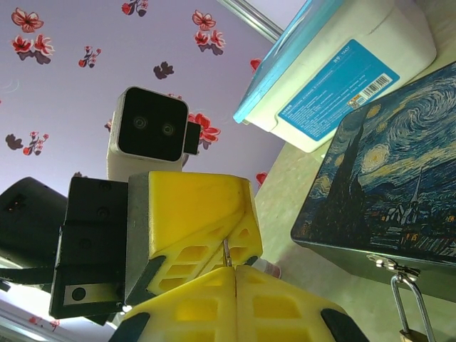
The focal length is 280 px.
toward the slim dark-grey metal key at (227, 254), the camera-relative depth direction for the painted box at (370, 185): closer
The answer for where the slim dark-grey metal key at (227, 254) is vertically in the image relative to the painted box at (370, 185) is down.
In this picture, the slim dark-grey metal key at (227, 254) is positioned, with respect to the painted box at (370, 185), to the left.
